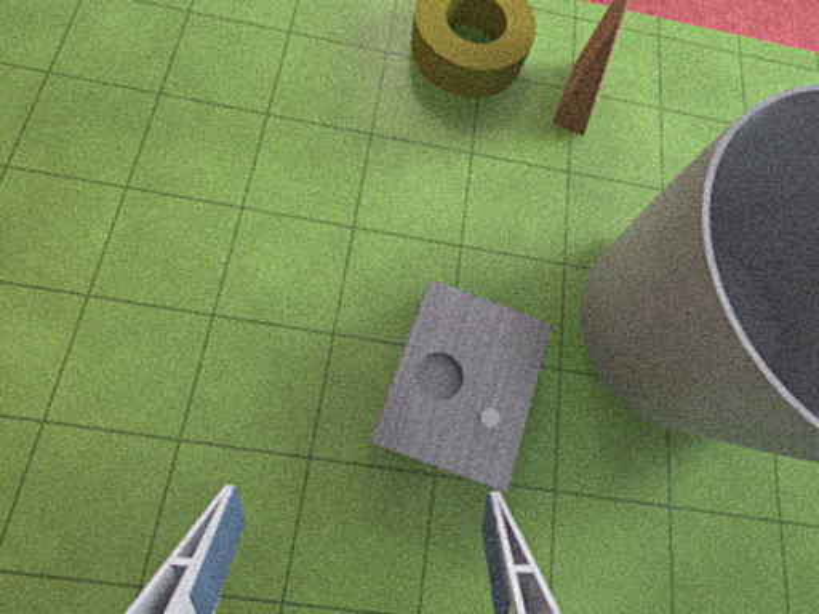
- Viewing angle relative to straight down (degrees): 16
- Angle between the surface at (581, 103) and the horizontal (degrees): 90
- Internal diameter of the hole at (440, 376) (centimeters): 2
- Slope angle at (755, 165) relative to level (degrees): 84
